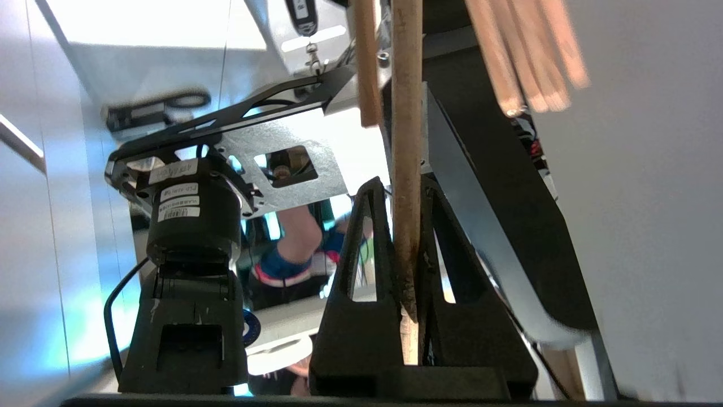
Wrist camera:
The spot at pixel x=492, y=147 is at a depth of 10 in.
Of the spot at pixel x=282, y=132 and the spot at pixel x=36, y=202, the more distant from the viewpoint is the spot at pixel x=36, y=202.
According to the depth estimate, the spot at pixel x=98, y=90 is 47 in from the camera.
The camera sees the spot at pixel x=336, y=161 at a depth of 15 in.
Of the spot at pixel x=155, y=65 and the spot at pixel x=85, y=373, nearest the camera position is the spot at pixel x=85, y=373.
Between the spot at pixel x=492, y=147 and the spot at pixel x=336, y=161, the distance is 7 in.
